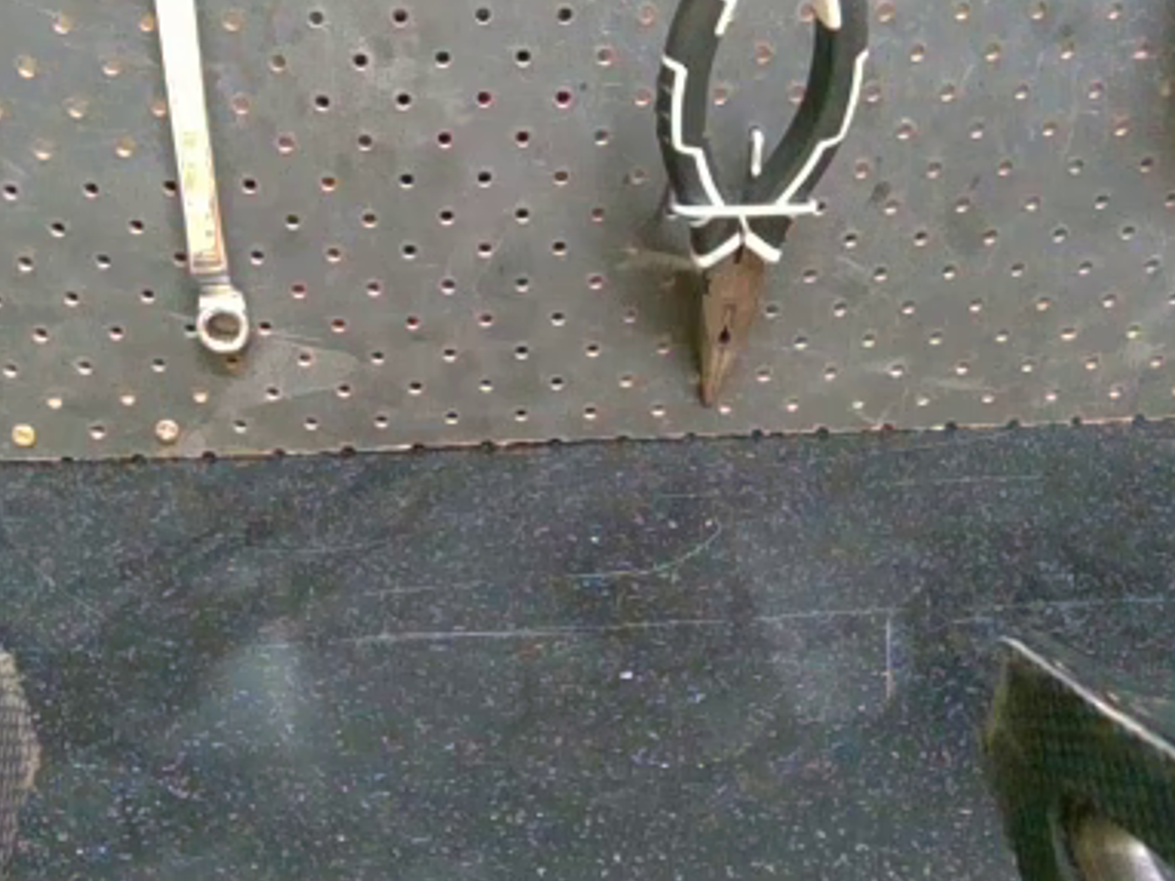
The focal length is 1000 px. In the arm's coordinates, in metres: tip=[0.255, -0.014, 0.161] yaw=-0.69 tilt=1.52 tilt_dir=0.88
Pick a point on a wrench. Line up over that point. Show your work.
Wrench: pixel (185, 133)
Where the gripper would land: below the picture
Error right in the picture ≈ -0.106 m
Error up in the picture ≈ 0.231 m
Picture right, in the arm's axes = (cos(yaw), sin(yaw)) = (cos(-0.69), sin(-0.69)) = (0.771, -0.637)
Picture up, in the arm's axes = (-sin(yaw), cos(yaw)) = (0.637, 0.771)
Move = error right × picture right + error up × picture up = -0.106 × (0.771, -0.637) + 0.231 × (0.637, 0.771) = (0.065, 0.246) m
Target = tip + move = (0.255, -0.014) + (0.065, 0.246) = (0.320, 0.232) m
Distance to move = √(0.065² + 0.246²) = 0.254 m
Lined up to begin with (within 0.02 m)? 0.254 ≥ 0.02, so no
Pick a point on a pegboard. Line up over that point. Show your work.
Pegboard: pixel (1155, 188)
Where the gripper would land: below the picture
Error right in the picture ≈ 0.223 m
Error up in the picture ≈ 0.278 m
Picture right, in the arm's axes = (cos(yaw), sin(yaw)) = (cos(-0.69), sin(-0.69)) = (0.771, -0.637)
Picture up, in the arm's axes = (-sin(yaw), cos(yaw)) = (0.637, 0.771)
Move = error right × picture right + error up × picture up = 0.223 × (0.771, -0.637) + 0.278 × (0.637, 0.771) = (0.349, 0.072) m
Target = tip + move = (0.255, -0.014) + (0.349, 0.072) = (0.604, 0.058) m
Distance to move = √(0.349² + 0.072²) = 0.356 m
Lined up to begin with (within 0.02 m)? 0.356 ≥ 0.02, so no
